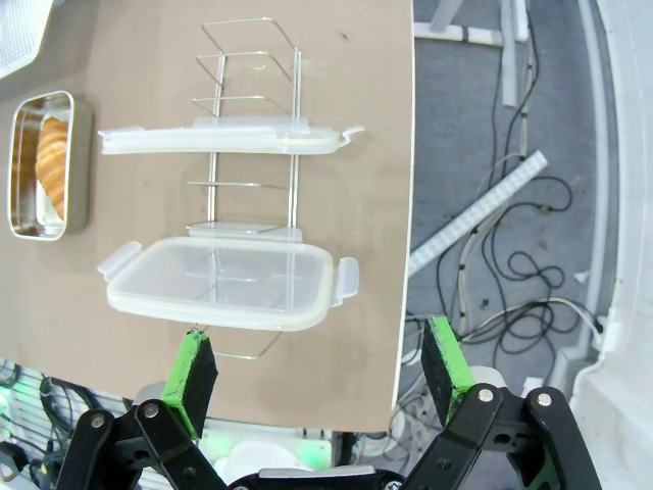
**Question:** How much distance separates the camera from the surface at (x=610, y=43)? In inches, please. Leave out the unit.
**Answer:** 39.4

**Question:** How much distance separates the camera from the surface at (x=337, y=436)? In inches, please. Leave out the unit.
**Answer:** 23.1

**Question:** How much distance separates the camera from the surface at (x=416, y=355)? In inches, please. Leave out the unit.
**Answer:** 52.1

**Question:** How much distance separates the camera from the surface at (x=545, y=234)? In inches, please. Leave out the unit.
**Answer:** 47.8

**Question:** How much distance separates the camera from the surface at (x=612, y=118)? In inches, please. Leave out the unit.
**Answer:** 42.6

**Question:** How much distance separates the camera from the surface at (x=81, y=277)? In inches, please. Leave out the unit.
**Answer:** 16.8

